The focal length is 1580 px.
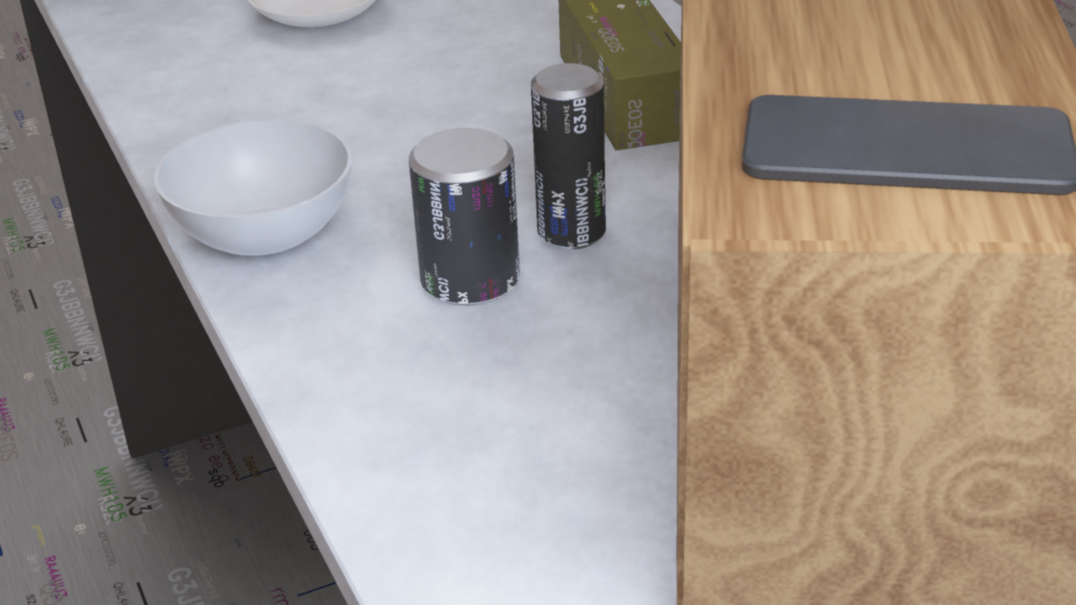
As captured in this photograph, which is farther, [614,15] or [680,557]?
[614,15]

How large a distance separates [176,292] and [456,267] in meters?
0.969

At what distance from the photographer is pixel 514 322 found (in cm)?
112.3

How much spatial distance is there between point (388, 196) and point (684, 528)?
536 mm

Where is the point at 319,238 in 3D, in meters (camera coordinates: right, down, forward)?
(-0.170, -0.050, 1.225)

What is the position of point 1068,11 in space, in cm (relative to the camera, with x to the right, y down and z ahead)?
(105.4, -57.8, 313.1)

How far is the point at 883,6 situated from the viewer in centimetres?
92.5

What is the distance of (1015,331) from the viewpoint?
0.728 meters

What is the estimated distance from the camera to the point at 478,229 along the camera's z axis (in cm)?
110.2

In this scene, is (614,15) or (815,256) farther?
(614,15)

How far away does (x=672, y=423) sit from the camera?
102.3cm

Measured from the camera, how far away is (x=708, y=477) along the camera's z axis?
79.3cm

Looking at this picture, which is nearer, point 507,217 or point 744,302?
point 744,302

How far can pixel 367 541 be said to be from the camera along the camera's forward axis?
3.092ft

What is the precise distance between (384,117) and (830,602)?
70.0 cm

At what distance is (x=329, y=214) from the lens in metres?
1.190

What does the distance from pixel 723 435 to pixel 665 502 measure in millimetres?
193
